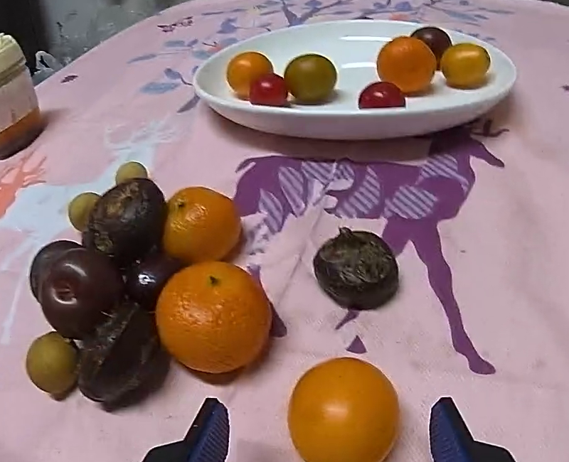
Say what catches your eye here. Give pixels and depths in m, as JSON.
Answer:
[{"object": "loose orange fruit", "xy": [343, 417], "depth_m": 0.114}, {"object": "white plate", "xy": [300, 119], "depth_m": 0.247}]

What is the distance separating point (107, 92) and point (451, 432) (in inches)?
19.10

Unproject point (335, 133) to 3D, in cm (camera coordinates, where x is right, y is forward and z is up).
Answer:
(2.9, 25.5, 5.8)

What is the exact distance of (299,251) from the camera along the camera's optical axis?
8.22 inches

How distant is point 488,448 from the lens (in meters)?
0.08

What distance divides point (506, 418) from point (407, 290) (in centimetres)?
7.0

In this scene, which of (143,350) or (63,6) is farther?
(63,6)

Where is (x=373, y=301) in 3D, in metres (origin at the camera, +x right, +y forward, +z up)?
(0.036, 0.174, -0.029)

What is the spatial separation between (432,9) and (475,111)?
367 mm

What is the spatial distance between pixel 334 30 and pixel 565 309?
1.205 feet

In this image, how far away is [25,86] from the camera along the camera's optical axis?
0.38 m

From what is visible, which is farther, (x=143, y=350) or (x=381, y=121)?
(x=381, y=121)

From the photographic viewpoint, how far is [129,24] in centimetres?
133.2

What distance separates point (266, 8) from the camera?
2.040 ft

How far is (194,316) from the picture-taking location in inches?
5.90

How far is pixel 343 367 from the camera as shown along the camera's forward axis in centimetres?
12.6

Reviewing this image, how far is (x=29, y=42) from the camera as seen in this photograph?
137.1 cm

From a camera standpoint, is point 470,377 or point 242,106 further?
point 242,106
